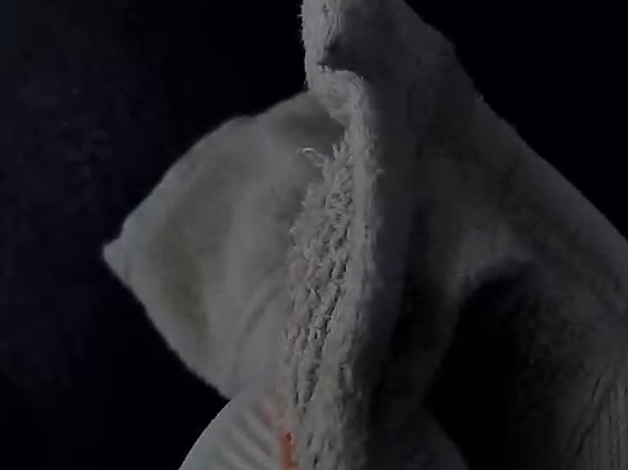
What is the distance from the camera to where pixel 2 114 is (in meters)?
0.375

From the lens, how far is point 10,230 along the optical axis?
1.094ft

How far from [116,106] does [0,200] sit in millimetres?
74

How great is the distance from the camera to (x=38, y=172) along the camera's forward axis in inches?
13.35

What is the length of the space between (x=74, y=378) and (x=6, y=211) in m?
0.102

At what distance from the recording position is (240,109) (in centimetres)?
29.2

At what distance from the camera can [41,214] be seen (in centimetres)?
32.6

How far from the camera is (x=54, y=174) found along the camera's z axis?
33.3 centimetres

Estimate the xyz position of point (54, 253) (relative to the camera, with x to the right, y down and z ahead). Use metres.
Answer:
(-0.106, 0.007, 0.312)

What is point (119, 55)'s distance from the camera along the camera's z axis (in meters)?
0.343

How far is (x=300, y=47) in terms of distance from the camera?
0.948 feet

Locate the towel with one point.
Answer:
[343, 240]

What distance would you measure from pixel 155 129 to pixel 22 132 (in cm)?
9.2

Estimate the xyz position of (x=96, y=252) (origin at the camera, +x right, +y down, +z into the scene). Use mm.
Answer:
(-84, 6, 300)

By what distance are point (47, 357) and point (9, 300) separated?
0.041 metres
